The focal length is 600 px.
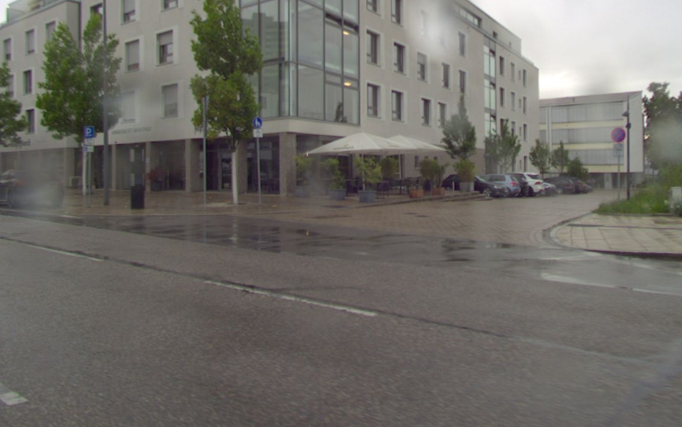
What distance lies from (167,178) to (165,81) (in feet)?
19.2

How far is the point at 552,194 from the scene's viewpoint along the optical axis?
152ft

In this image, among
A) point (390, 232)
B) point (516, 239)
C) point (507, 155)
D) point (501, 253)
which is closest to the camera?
point (501, 253)

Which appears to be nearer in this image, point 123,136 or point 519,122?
point 123,136

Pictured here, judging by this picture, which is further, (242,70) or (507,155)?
(507,155)

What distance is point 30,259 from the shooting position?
35.3ft

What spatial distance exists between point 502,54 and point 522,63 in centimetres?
836

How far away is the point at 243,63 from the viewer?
924 inches

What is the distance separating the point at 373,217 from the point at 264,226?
423cm

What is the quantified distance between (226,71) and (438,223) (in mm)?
10226

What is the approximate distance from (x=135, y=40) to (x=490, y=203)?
2316cm

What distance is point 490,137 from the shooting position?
2139 inches

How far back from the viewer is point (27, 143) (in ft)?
156

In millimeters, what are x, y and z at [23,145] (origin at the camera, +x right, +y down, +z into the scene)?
(-24714, -5263, 48147)

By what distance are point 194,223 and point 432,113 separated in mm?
27735

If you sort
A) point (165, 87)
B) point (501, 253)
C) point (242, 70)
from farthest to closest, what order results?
point (165, 87) → point (242, 70) → point (501, 253)

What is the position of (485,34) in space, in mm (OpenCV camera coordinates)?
(14377, -17167, 57320)

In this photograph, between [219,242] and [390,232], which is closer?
[219,242]

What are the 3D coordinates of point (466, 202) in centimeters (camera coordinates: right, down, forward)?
(625, -53, 2932)

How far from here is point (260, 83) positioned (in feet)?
94.1

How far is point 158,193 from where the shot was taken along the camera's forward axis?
1391 inches

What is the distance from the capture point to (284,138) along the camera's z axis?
27638 mm

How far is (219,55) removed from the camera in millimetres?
22192
